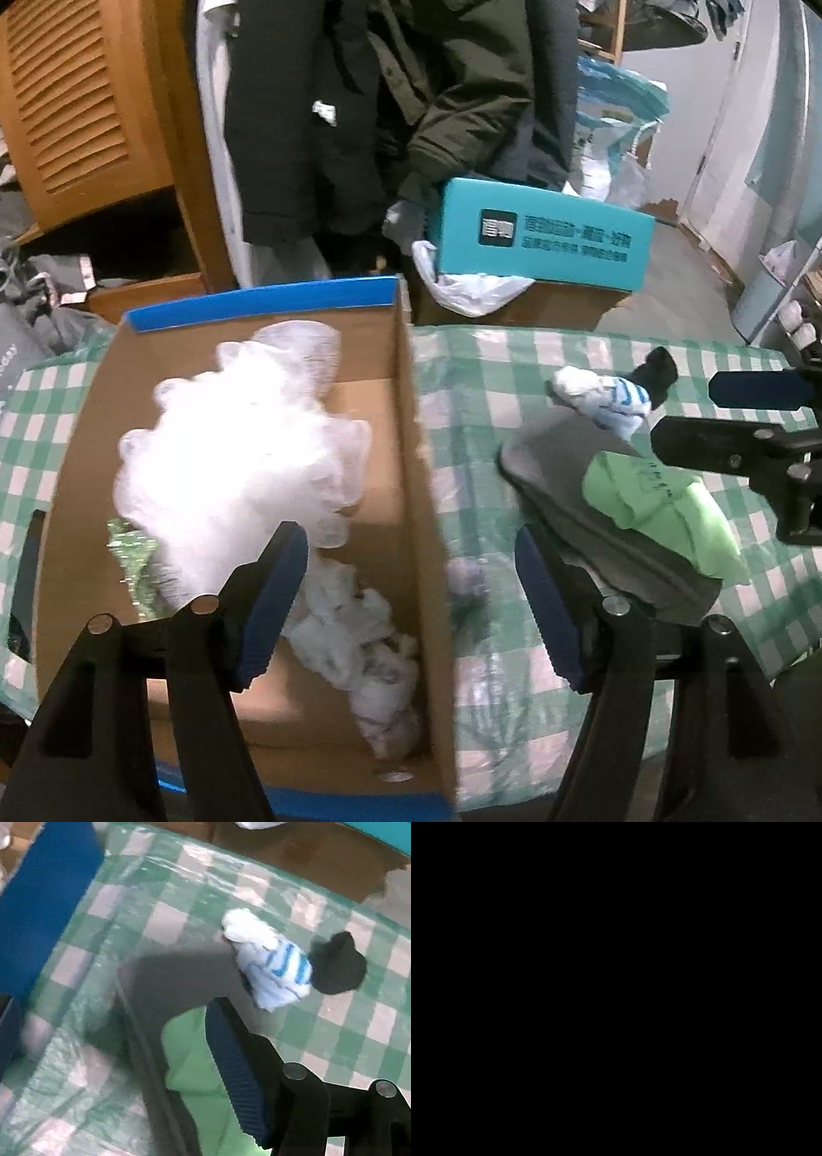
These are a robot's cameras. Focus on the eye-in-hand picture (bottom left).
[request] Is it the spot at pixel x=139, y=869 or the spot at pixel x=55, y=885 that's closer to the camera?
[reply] The spot at pixel x=55, y=885.
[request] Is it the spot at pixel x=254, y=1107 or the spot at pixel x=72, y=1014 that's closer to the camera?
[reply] The spot at pixel x=254, y=1107.
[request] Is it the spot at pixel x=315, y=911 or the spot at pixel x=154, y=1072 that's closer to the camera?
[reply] The spot at pixel x=154, y=1072.
